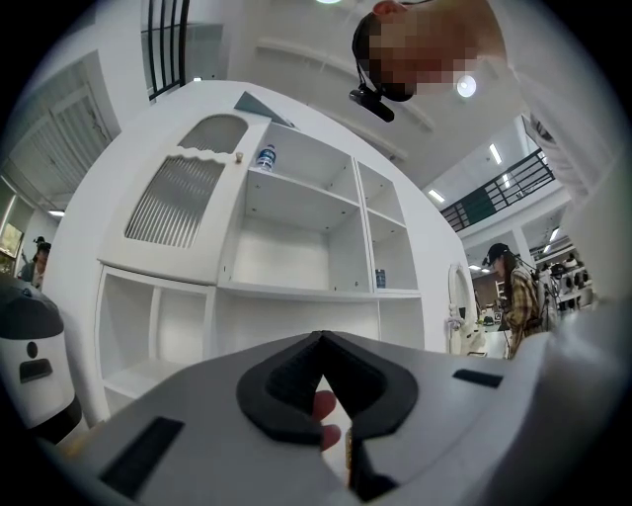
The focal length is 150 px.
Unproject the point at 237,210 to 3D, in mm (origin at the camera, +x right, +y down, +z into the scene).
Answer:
(-215, -116, 364)

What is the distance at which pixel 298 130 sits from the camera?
52.4 centimetres

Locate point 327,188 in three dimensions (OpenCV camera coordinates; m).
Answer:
(0.055, -0.375, 0.805)

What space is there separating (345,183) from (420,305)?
626 millimetres

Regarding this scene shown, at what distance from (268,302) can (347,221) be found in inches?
17.39

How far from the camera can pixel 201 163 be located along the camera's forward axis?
0.961 feet

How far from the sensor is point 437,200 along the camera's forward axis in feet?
14.12

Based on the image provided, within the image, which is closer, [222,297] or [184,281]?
[184,281]

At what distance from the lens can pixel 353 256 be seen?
516 millimetres

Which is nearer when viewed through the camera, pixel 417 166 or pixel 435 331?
pixel 435 331

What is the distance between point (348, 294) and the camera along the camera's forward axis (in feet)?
1.24

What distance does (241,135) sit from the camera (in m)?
0.38

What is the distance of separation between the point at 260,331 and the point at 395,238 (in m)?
0.72

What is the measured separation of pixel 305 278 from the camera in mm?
594

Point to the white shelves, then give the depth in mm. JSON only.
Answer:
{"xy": [295, 247], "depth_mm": 620}

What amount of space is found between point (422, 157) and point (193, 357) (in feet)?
20.46

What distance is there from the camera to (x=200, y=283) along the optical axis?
9.09 inches

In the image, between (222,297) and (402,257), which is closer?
(222,297)
